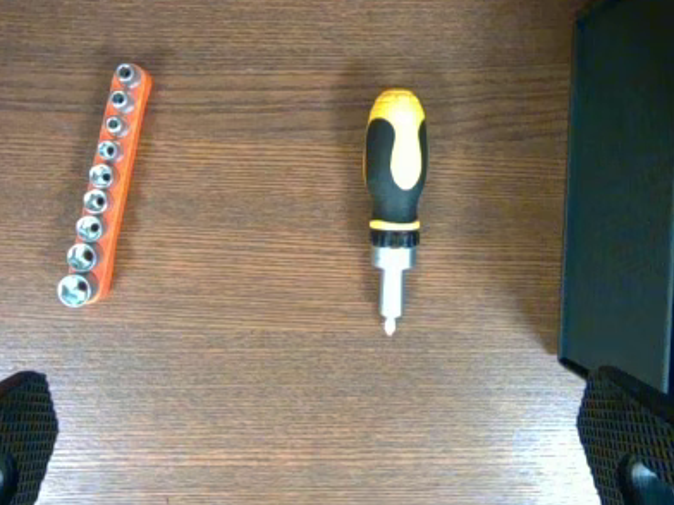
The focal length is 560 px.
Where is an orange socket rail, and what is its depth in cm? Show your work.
Location: (85, 285)
Endpoints: (78, 307), (140, 69)
Apparent size = √((140 − 78)² + (307 − 69)²) = 246 px
Real size ≈ 11.9 cm
Distance = focal length × real size / apparent size = 560 × 11.9 / 246 = 27.1 cm
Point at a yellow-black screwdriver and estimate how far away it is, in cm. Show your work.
Location: (394, 158)
Endpoints: (395, 90), (395, 322)
Apparent size = 322 − 90 = 232 px
Real size ≈ 11.3 cm
Distance = focal length × real size / apparent size = 560 × 11.3 / 232 = 27.3 cm
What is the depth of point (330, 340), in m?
0.287
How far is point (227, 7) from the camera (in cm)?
28.8
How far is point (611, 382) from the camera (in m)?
0.087
